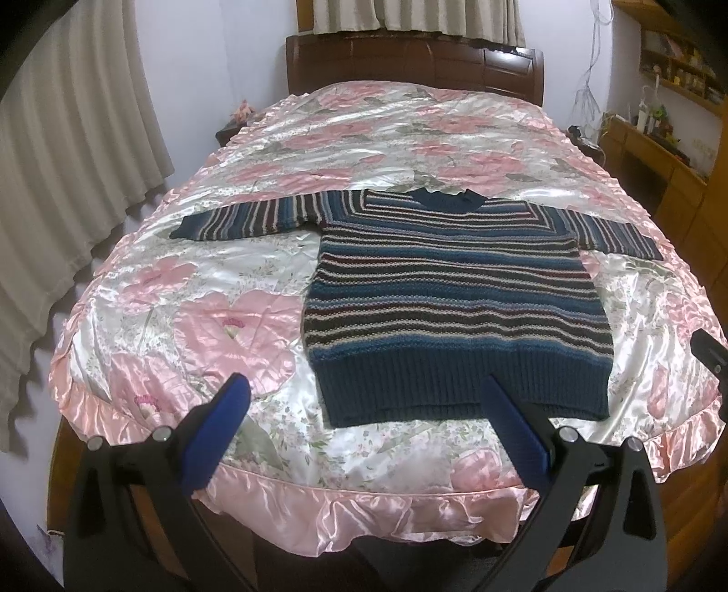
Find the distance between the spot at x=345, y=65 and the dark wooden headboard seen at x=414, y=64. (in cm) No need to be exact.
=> 45 centimetres
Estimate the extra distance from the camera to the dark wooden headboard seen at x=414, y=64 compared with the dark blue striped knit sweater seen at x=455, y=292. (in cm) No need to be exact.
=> 90 centimetres
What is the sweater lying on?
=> The sweater is lying on the floral cover of the bed.
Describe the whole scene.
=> This is a bedroom with a large bed that has a dark wooden headboard and a shiny white and pink floral cover with a ruffled edge. A dark blue striped sweater lies flat on the bed with its sleeves stretched out, and black gripper parts with blue inner surfaces reach in from the bottom. A pale curtain hangs on the left, and wooden furniture with shelves stands on the right.
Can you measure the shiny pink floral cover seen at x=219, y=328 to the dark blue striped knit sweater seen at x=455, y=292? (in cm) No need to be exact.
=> 36 centimetres
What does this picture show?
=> A striped knit sweater is spread out on a bed with a shiny floral cover, with a pair of gripper jaws in the foreground.
